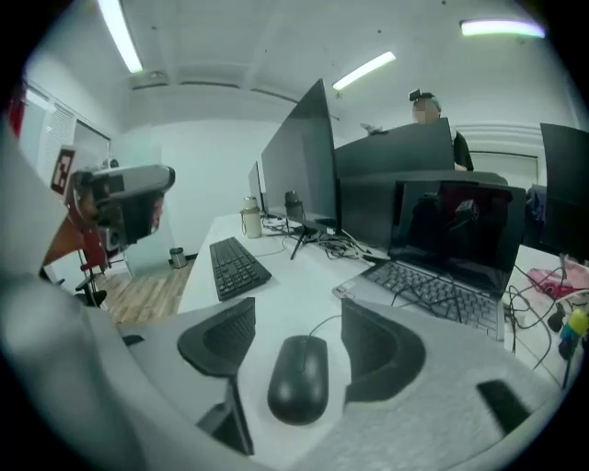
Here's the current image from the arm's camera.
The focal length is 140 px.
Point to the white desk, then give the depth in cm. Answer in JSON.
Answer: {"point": [277, 280], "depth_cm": 34.3}
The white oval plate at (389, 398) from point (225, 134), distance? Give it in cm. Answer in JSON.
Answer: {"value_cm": null}
